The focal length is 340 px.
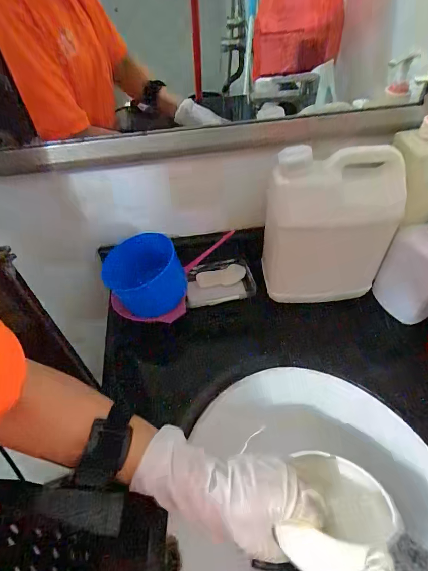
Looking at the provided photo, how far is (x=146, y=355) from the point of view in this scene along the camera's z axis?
451 mm

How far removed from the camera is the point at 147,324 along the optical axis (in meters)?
0.47

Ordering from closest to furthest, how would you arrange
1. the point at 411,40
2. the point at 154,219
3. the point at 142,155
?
the point at 142,155
the point at 154,219
the point at 411,40

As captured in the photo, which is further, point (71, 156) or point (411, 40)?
point (411, 40)

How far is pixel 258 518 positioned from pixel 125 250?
1.174 feet

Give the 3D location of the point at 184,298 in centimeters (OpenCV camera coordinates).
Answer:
(-4.4, 1.9, 49.8)

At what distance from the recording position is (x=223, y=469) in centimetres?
31.5

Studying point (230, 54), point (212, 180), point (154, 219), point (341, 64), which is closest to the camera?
point (212, 180)

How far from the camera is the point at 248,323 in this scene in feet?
1.66

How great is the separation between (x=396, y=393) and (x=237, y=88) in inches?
58.00

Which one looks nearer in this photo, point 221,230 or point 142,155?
point 142,155

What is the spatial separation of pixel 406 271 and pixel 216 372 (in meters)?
0.29

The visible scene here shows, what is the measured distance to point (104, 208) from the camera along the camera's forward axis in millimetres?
484

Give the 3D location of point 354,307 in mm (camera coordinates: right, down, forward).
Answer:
(214, 34, 508)

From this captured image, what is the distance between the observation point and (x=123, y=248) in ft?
1.60

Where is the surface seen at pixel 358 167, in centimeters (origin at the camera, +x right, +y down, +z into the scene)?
(17.3, -14.2, 39.8)

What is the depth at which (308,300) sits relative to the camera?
510 mm

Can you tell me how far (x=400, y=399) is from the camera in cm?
44.8

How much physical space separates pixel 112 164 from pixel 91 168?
28mm

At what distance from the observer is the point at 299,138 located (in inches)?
16.69

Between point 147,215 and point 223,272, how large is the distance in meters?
0.16

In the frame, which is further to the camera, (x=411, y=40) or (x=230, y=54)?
(x=230, y=54)

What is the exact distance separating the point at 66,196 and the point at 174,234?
0.16 m
